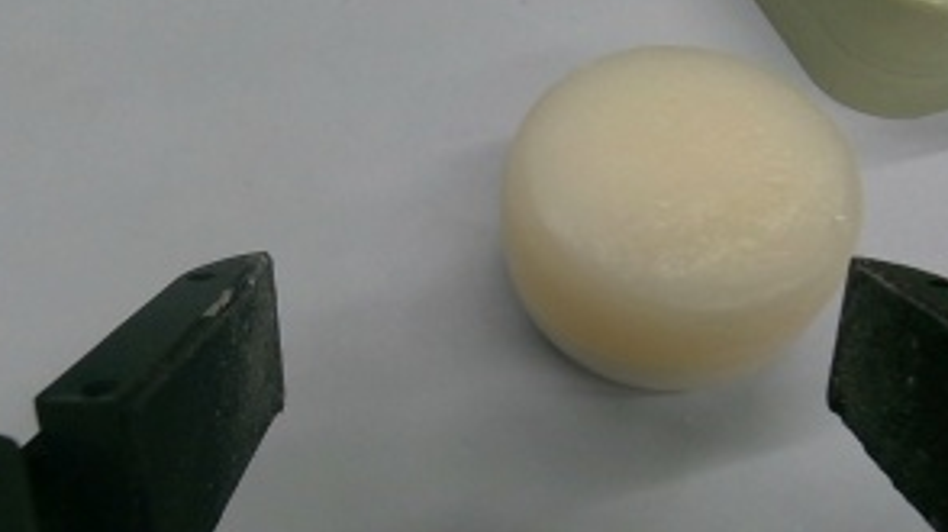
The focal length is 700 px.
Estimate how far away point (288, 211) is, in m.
0.165
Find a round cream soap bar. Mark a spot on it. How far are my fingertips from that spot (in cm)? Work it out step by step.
Where the fingertips would meet: pixel (550, 291), depth: about 11.2 cm
Round cream soap bar: pixel (685, 233), depth: about 11.6 cm
Forward = object depth - fingertip depth = 11.6 - 11.2 = 0.4 cm
Right of the fingertips: about 2.3 cm
Down from the fingertips: about -0.9 cm
Straight-line distance = sqrt(forward^2 + right^2 + down^2) = sqrt(0.4^2 + 2.3^2 + (-0.9)^2) = 2.5 cm
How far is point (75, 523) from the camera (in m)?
0.064
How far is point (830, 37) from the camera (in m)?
0.172
